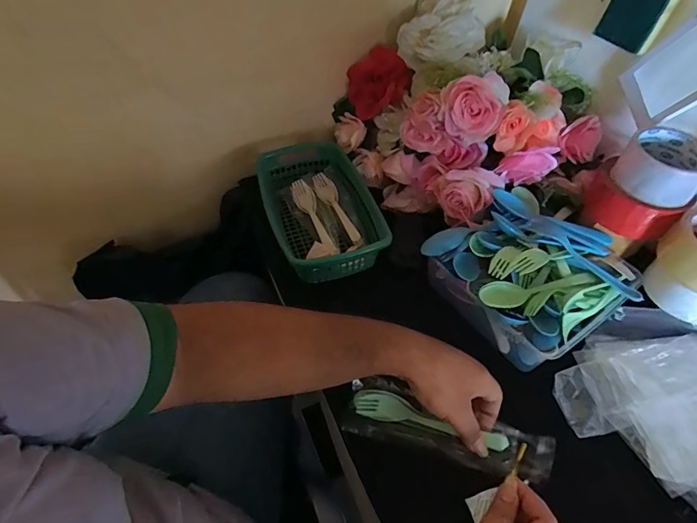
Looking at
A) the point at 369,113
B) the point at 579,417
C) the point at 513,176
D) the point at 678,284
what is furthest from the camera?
the point at 369,113

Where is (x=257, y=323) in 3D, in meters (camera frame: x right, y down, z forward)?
(-0.083, 0.055, 0.369)

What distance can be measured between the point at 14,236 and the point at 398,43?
68.6 cm

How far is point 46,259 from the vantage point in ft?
2.251

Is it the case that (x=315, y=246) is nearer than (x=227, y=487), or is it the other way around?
(x=227, y=487)

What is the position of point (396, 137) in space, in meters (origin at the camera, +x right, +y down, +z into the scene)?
(0.077, -0.199, 0.644)

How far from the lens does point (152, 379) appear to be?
32.8 cm

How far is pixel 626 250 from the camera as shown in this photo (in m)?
0.546

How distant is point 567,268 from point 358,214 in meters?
0.295

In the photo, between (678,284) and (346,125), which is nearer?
(678,284)

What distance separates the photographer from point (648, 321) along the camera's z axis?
0.498 m

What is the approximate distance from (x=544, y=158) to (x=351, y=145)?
303mm

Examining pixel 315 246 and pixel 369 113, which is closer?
pixel 315 246

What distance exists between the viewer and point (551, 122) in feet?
1.808

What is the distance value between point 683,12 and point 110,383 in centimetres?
72.0

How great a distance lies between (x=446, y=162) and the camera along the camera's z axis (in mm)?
606

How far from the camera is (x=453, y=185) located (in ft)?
1.859

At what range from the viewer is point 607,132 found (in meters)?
0.603

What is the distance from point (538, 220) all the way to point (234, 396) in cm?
43.5

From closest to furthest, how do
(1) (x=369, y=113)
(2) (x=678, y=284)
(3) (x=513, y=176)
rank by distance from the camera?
(2) (x=678, y=284) < (3) (x=513, y=176) < (1) (x=369, y=113)

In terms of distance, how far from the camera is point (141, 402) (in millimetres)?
336

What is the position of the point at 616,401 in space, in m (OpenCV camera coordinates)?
(0.284, 0.148, 0.441)

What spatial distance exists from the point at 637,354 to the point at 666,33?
15.70 inches
